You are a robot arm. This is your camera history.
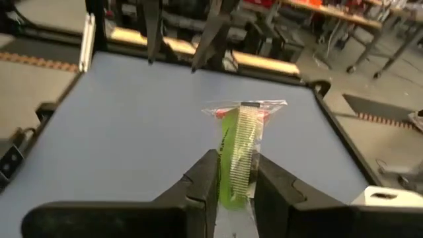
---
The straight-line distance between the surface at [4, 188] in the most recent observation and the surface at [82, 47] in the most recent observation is 387 mm.
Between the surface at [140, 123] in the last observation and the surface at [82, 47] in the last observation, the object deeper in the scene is the surface at [82, 47] in the last observation.
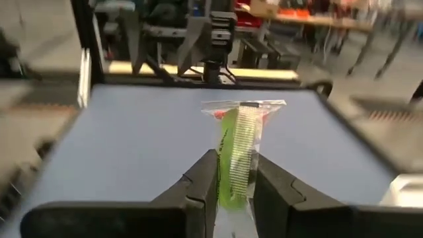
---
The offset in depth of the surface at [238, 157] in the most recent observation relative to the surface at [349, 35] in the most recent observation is -3491 mm.
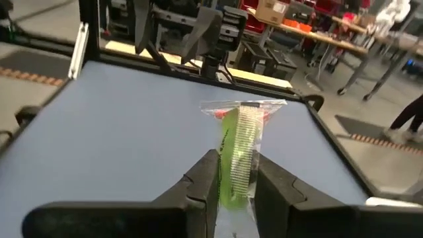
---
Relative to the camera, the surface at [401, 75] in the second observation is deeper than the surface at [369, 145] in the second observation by 2961 mm.
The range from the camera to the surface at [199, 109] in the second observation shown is 598 mm.
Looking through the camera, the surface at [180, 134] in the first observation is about 481 mm away.
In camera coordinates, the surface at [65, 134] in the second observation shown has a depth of 463 mm.
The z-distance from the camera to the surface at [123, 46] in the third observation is 738 mm.
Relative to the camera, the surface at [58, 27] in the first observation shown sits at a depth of 651 mm.
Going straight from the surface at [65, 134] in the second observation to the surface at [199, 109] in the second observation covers 320 mm.
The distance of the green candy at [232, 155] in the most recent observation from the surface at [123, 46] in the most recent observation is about 769 mm.
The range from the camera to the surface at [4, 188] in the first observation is 320 mm.
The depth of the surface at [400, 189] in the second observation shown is 347 mm.
